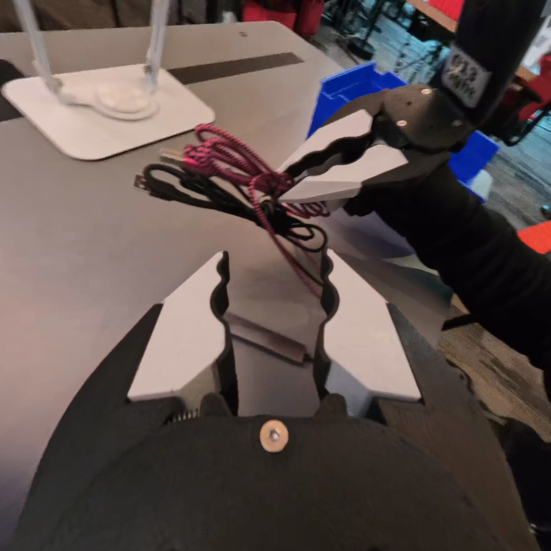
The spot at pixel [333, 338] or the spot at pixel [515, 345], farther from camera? spot at pixel [515, 345]
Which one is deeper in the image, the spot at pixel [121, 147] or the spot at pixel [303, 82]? spot at pixel [303, 82]
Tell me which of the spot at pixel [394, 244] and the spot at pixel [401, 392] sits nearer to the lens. spot at pixel [401, 392]
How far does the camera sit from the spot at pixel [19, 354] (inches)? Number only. 7.2
